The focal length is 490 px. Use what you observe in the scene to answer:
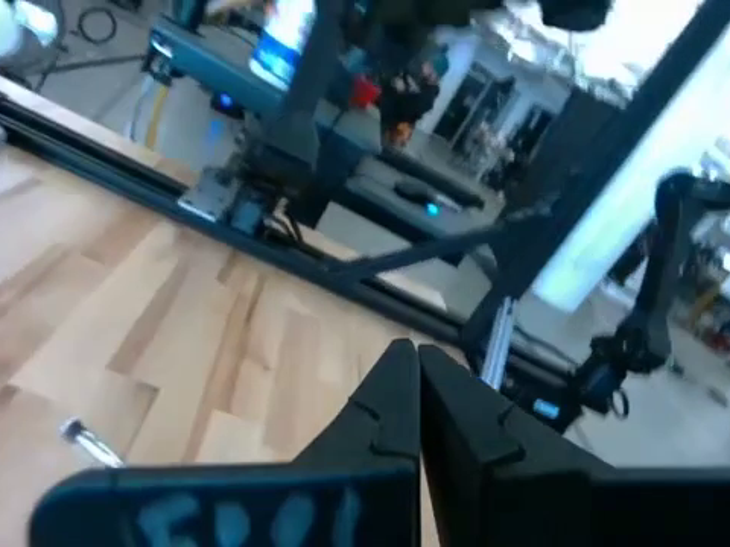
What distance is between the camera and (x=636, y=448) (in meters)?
2.913

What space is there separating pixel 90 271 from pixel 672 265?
77.4 cm

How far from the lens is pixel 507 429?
6.7cm

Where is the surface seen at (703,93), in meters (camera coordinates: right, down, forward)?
(2.616, -1.393, 3.719)

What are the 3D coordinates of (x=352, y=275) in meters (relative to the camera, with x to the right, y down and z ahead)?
(-0.017, 0.003, 0.665)

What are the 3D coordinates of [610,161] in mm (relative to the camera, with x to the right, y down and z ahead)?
(303, -138, 598)

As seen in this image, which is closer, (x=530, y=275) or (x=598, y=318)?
(x=530, y=275)

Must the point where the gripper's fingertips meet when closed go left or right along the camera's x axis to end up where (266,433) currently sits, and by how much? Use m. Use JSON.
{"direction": "left", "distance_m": 0.093}

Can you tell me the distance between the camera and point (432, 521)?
41.2 cm

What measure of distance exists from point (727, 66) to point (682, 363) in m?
2.787

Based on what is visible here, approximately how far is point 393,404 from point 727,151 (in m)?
5.194

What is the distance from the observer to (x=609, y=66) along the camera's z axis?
4403mm

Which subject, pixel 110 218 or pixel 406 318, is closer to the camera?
pixel 110 218

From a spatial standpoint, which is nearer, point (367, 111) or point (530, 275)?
point (530, 275)

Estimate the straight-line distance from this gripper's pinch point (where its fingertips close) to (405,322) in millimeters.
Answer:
593

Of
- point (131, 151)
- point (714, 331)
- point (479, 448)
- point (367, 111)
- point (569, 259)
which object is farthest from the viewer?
point (714, 331)

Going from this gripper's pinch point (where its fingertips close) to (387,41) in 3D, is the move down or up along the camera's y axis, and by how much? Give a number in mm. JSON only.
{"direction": "up", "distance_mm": 206}

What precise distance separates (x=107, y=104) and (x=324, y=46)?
10.291 ft

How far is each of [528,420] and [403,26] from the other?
364mm

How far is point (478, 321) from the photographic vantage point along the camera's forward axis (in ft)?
2.309

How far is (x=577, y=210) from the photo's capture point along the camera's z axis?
2.056 feet

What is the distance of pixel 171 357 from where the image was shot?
0.418m

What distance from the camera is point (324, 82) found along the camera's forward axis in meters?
0.590

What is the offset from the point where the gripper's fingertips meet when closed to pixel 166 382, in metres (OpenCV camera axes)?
(-0.170, 0.066, 0.284)

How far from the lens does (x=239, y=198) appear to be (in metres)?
0.617

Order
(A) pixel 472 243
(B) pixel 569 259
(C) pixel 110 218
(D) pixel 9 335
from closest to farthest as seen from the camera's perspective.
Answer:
(D) pixel 9 335 < (C) pixel 110 218 < (A) pixel 472 243 < (B) pixel 569 259

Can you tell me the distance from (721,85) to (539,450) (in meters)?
4.759
